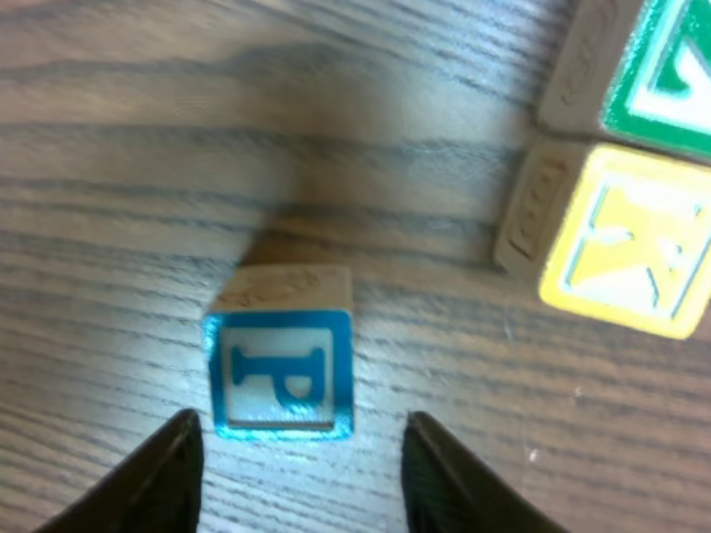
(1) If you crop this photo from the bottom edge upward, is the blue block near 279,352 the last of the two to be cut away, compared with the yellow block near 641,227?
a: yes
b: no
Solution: b
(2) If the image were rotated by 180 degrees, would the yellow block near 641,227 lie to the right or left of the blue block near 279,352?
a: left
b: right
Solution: a
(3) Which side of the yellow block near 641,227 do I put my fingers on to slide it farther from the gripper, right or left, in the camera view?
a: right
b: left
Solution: b
